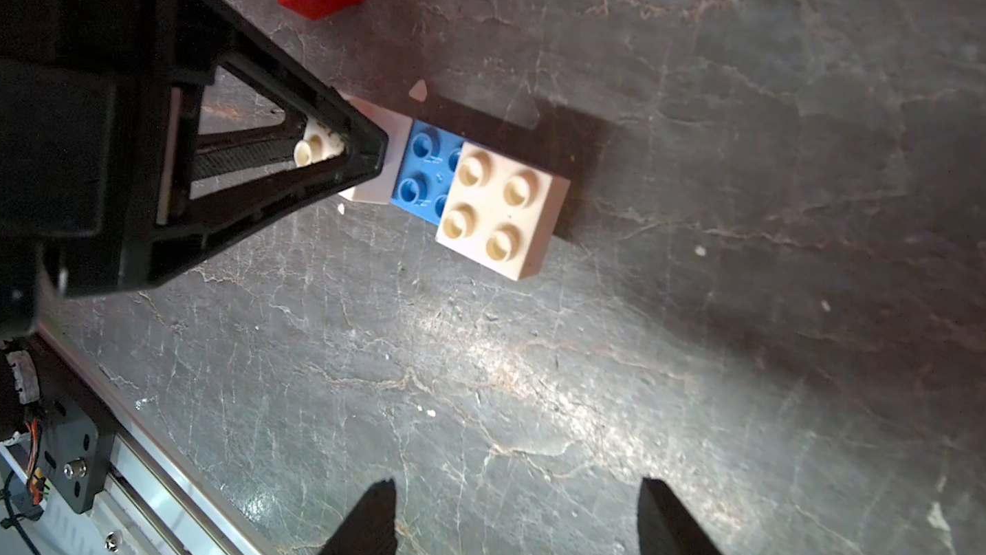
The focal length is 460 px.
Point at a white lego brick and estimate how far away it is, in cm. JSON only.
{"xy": [502, 210], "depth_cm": 14.0}
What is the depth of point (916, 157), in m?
0.13
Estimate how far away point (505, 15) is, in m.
0.18
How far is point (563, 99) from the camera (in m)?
0.17
